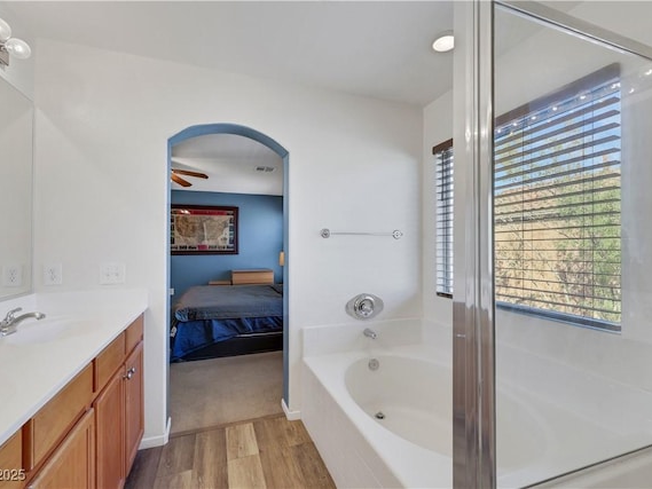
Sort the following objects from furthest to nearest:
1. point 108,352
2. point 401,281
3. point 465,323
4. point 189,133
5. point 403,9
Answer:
point 401,281, point 189,133, point 403,9, point 108,352, point 465,323

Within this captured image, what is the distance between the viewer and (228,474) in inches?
65.8

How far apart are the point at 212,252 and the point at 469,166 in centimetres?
573

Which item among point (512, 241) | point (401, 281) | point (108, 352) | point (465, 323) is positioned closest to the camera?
point (465, 323)

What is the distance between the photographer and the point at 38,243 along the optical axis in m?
1.72

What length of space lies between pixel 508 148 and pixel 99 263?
209 centimetres

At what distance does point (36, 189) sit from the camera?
171 cm

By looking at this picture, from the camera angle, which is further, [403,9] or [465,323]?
[403,9]

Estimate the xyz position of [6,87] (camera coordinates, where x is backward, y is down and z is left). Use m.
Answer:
(-1.51, -0.76, 1.54)

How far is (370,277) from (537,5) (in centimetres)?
177

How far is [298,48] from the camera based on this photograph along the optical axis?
5.96 ft

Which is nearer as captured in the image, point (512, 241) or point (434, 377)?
point (512, 241)

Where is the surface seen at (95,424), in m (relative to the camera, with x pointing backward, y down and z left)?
(-1.16, 0.67, 0.86)

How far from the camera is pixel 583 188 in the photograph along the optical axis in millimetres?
1209

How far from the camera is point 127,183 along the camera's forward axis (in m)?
1.85

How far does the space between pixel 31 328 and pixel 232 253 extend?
4686 millimetres

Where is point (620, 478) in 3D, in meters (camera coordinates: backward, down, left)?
(-1.02, 0.77, -0.98)

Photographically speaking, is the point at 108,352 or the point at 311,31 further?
the point at 311,31

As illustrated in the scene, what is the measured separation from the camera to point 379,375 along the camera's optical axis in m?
2.22

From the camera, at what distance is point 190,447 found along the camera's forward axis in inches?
74.7

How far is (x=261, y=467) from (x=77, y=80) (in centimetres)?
244

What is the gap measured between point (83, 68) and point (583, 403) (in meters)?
3.01

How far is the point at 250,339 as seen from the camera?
11.4 feet
